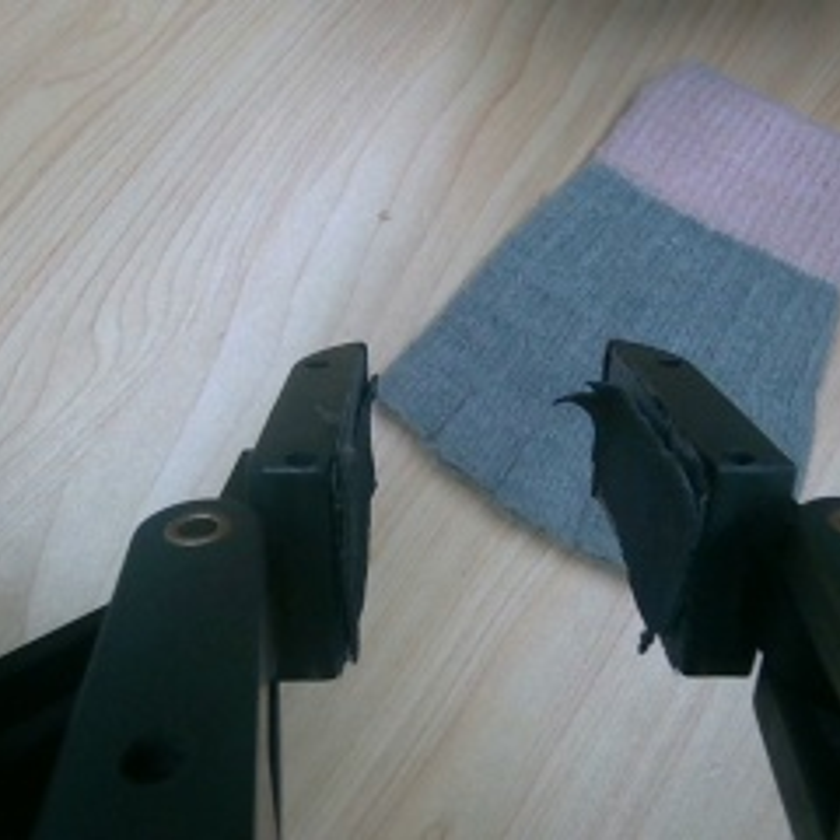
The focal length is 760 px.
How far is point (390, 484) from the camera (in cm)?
21.3
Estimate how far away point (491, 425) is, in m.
0.21
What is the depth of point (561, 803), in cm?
19.0
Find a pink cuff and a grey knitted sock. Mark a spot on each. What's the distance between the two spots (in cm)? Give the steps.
Pink cuff: at (757, 169), depth ≈ 24.3 cm
Grey knitted sock: at (687, 253), depth ≈ 23.2 cm
Difference across the image ≈ 4.0 cm
Depth difference = 24.3 − 23.2 = 1.1 cm
Total distance = √(difference across the image² + depth difference²) = √(4.0² + 1.1²) = 4.1 cm
